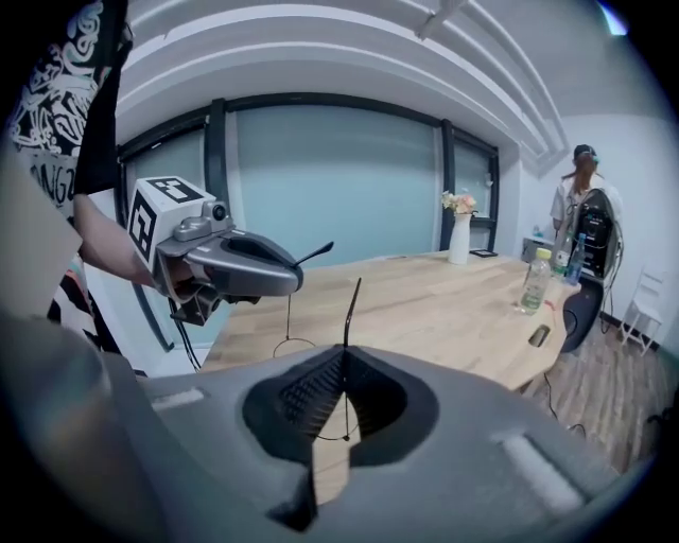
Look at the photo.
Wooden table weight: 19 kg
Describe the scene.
A light wooden table stands in a bright room with large frosted windows and white pipes along the ceiling. A flower vase and some bottles are on the table, while a person holds a grey gripper device with black-and-white markers on the left. Another person with long hair stands in the background on the right.

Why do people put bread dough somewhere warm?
Warmth helps the yeast work faster so the dough rises.

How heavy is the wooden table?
The wooden table weighs 19 kg.

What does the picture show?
A fisheye view from a gripper shows a wooden table with a vase and bottles, another handheld gripper, and people nearby.

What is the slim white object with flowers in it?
A white vase

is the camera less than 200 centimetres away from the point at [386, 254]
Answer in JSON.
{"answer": true}

